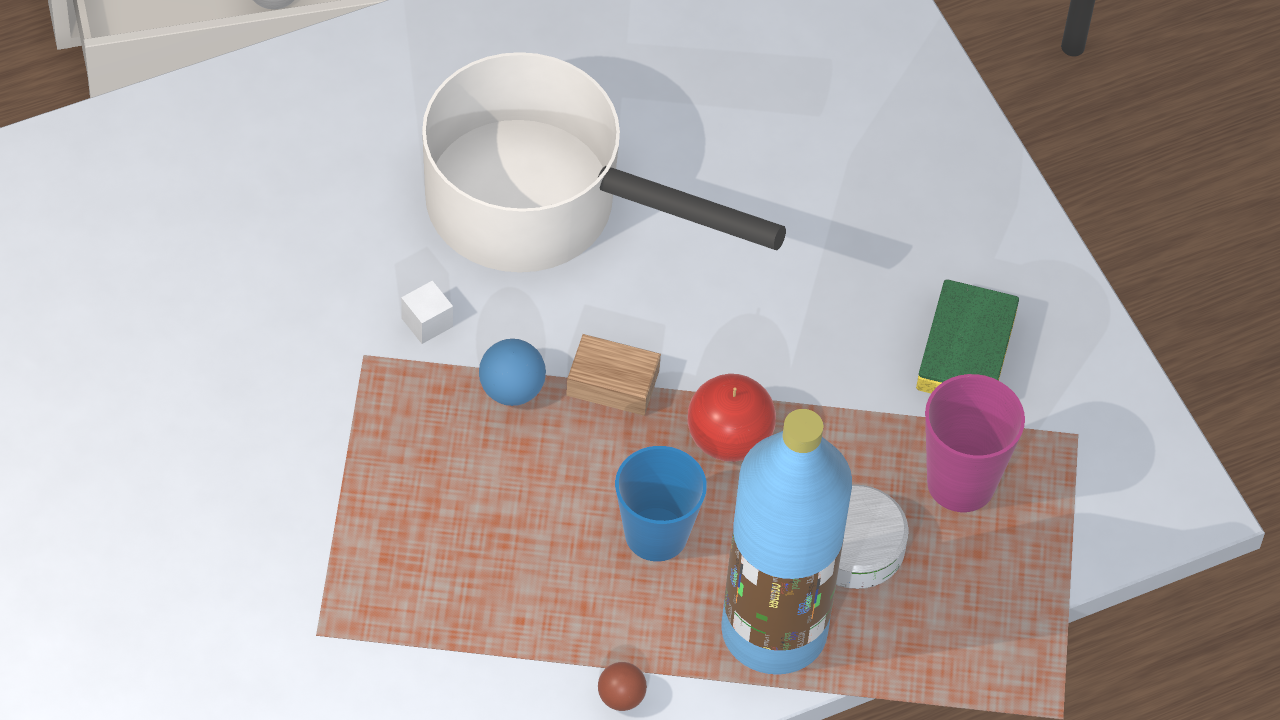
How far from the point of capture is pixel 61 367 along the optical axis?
3522mm

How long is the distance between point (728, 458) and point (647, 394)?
0.09 m

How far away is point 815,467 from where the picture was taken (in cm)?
317.1

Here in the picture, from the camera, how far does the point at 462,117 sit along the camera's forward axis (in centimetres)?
364.8

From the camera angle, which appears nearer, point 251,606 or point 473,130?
point 251,606

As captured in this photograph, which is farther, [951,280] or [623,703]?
[951,280]

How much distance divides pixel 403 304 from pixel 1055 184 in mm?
1416

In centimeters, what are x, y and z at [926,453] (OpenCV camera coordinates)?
(23.9, 7.8, 345.3)

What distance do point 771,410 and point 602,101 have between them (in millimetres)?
329

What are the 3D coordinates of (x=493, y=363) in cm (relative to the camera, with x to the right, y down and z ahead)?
(-12.3, 0.3, 348.1)

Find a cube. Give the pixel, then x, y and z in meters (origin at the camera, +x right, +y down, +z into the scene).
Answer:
(427,312), at (-0.181, -0.041, 3.530)

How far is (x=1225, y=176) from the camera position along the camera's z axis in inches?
188.60

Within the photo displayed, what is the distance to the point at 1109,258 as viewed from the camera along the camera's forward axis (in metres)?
4.72

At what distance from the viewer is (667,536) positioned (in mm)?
3395

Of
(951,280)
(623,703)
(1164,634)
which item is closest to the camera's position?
(623,703)

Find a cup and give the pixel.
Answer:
[659, 500]

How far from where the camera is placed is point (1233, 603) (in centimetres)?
447.6

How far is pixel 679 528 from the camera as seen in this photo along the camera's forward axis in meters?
3.39

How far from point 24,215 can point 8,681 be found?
1.517ft
